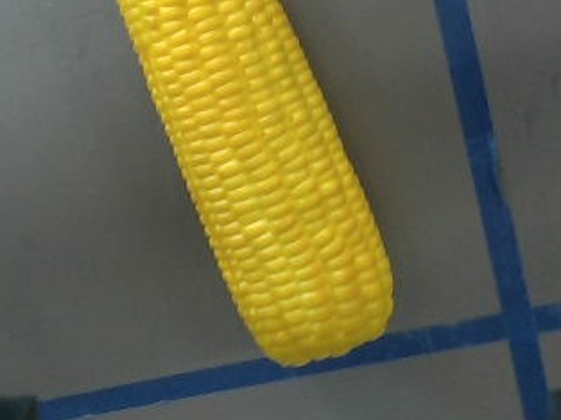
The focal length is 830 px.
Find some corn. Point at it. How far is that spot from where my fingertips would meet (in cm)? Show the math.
Where the fingertips would meet: pixel (285, 412), depth ≈ 16.0 cm
Corn: pixel (275, 187), depth ≈ 23.3 cm
Ahead = object depth − fingertip depth = 23.3 − 16.0 = 7.3 cm
Right of the fingertips ≈ 0.2 cm
Down from the fingertips ≈ -3.7 cm
Total distance = √(ahead² + right² + down²) = √(7.3² + 0.2² + (-3.7)²) = 8.2 cm
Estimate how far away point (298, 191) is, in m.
0.234
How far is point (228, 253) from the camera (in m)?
0.247
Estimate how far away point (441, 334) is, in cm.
28.5
